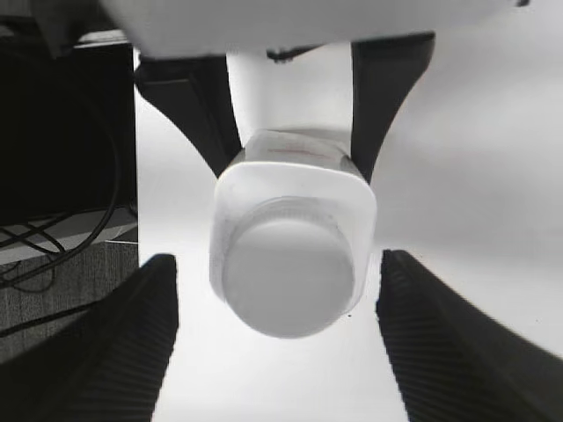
I need to know: is the cap at (x=286, y=276) over 80 mm from the camera? Format: JSON Answer: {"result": true}
What's the distance from my viewpoint to pixel (x=358, y=216)? Use millimeters. Format: JSON Answer: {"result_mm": 147}
How much farther from the camera is pixel (x=370, y=116) than pixel (x=258, y=292)? Use millimeters. Format: JSON Answer: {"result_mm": 31}
depth from camera for pixel (x=438, y=175)
Use millimeters. Format: JSON Answer: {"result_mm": 230}
